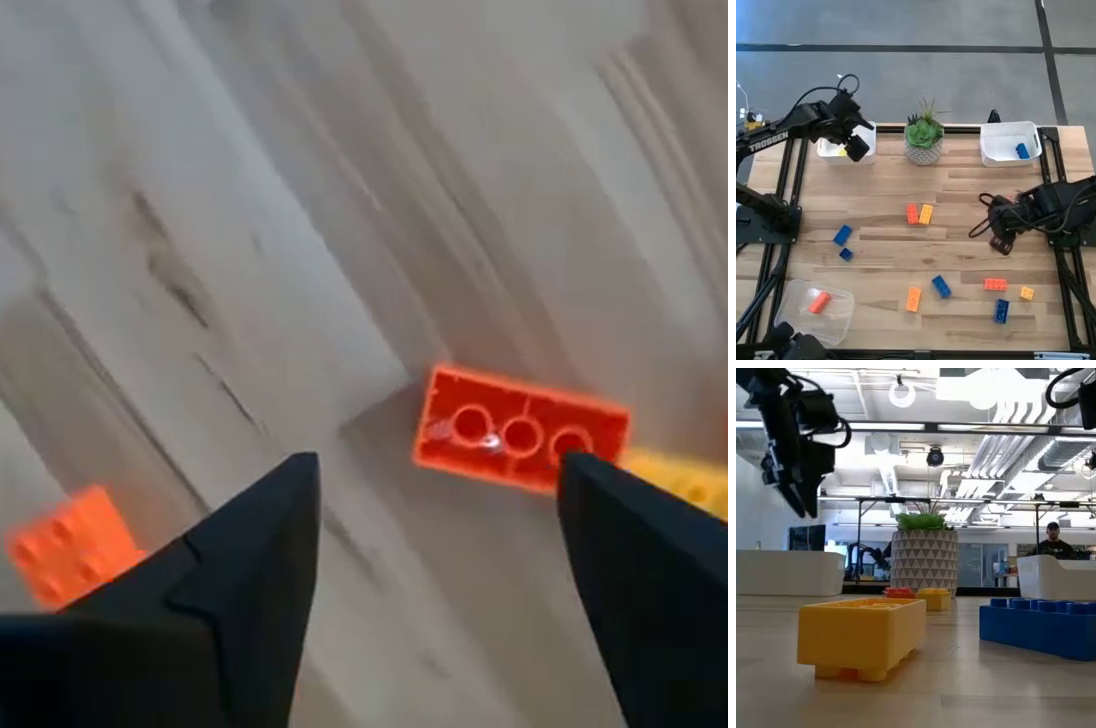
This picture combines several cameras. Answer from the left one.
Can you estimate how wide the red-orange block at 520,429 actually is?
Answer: 0.033 m
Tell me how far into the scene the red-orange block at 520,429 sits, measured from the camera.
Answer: 0.211 m
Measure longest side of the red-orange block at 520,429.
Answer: 0.065 m
